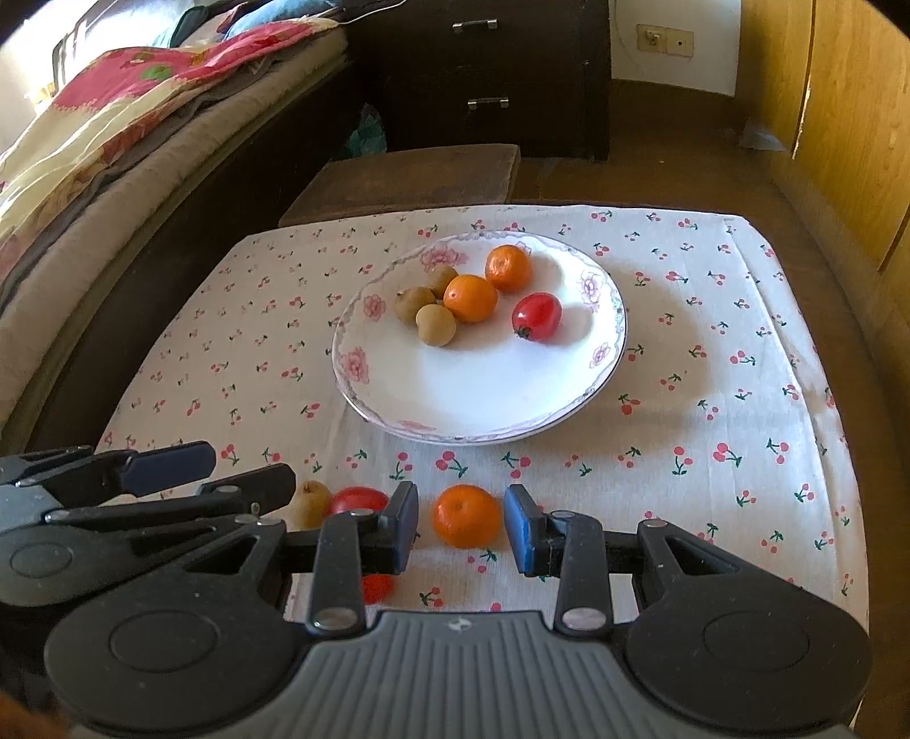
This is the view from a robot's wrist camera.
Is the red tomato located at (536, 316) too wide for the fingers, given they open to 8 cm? no
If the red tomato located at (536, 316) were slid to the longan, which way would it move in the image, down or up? down
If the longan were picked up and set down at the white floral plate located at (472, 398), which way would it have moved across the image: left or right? right
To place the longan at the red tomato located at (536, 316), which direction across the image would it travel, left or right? right
